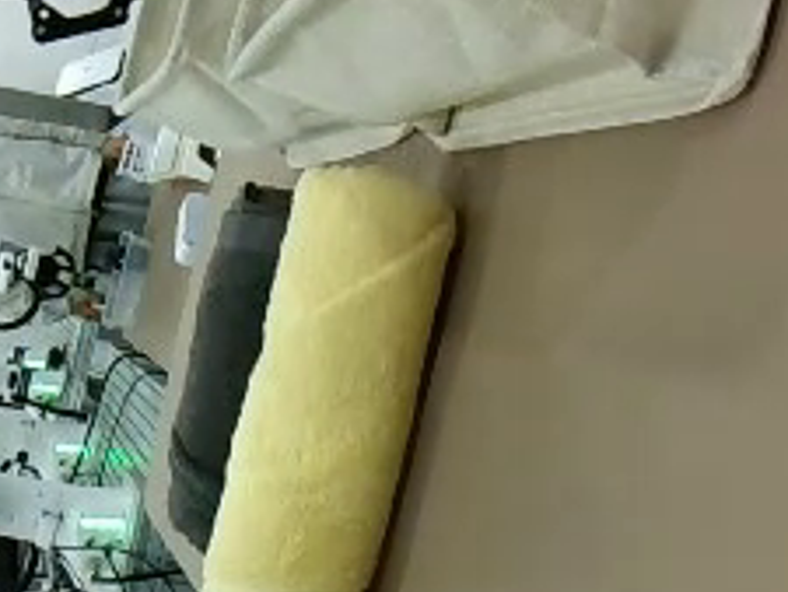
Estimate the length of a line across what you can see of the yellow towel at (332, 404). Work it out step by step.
Physical size ≈ 7.4 cm
Edges: (251, 384), (410, 424)
Size in pixels = √((410 − 251)² + (424 − 384)²) = 164 px
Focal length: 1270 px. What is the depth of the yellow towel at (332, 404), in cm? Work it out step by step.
Depth = focal length × physical size ÷ size in pixels = 1270 × 7.4 ÷ 164 = 57.3 cm
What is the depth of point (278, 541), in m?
0.565
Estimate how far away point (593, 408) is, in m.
0.435
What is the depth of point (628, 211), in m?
0.439
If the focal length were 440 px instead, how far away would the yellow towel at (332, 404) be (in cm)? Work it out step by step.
Depth = focal length × physical size ÷ size in pixels = 440 × 7.4 ÷ 164 = 19.9 cm
